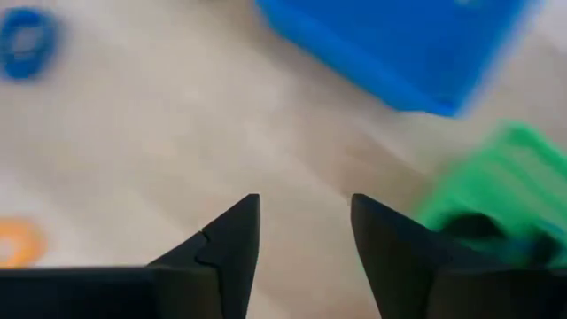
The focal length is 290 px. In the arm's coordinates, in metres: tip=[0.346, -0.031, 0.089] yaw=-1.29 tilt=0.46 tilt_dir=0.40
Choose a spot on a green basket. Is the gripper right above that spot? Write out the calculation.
Green basket: at (507, 184)
Going straight down, the gripper lands at: (305, 196)
Error right in the picture ≈ 0.146 m
Error up in the picture ≈ 0.009 m
Picture right, in the arm's axes = (cos(yaw), sin(yaw)) = (cos(-1.29), sin(-1.29)) = (0.277, -0.961)
Picture up, in the arm's axes = (-sin(yaw), cos(yaw)) = (0.961, 0.277)
Move = error right × picture right + error up × picture up = 0.146 × (0.277, -0.961) + 0.009 × (0.961, 0.277) = (0.049, -0.138) m
Goal = tip + move = (0.346, -0.031) + (0.049, -0.138) = (0.395, -0.169) m
Length of the move = √(0.049² + (-0.138)²) = 0.146 m
Lined up (within 0.02 m)? 0.146 ≥ 0.02, so no
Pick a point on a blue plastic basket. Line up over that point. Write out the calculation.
Blue plastic basket: at (412, 48)
Going straight down, the gripper lands at: (305, 196)
Error right in the picture ≈ 0.082 m
Error up in the picture ≈ 0.112 m
Picture right, in the arm's axes = (cos(yaw), sin(yaw)) = (cos(-1.29), sin(-1.29)) = (0.277, -0.961)
Picture up, in the arm's axes = (-sin(yaw), cos(yaw)) = (0.961, 0.277)
Move = error right × picture right + error up × picture up = 0.082 × (0.277, -0.961) + 0.112 × (0.961, 0.277) = (0.130, -0.048) m
Goal = tip + move = (0.346, -0.031) + (0.130, -0.048) = (0.476, -0.079) m
Length of the move = √(0.130² + (-0.048)²) = 0.139 m
Lined up to begin with (within 0.02 m)? 0.139 ≥ 0.02, so no
